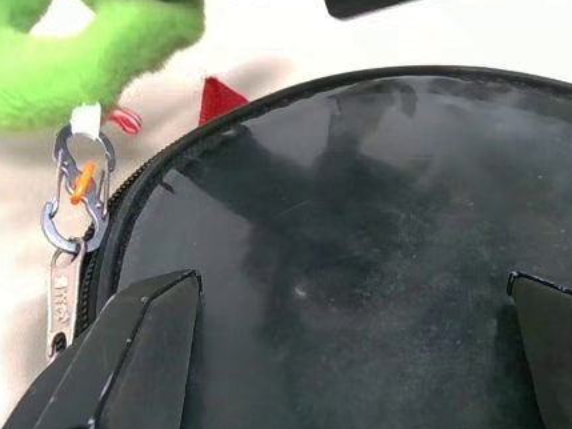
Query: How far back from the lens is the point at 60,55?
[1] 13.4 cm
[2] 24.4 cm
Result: [1]
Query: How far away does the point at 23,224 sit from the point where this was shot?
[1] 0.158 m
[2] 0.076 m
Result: [1]
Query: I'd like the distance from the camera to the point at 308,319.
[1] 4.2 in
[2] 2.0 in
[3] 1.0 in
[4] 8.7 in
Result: [1]
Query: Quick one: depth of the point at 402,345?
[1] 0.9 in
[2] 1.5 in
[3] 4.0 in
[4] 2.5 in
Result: [3]
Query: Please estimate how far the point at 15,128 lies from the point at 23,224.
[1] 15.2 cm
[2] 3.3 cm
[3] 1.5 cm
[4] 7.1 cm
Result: [2]
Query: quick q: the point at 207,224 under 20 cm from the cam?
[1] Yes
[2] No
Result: [1]
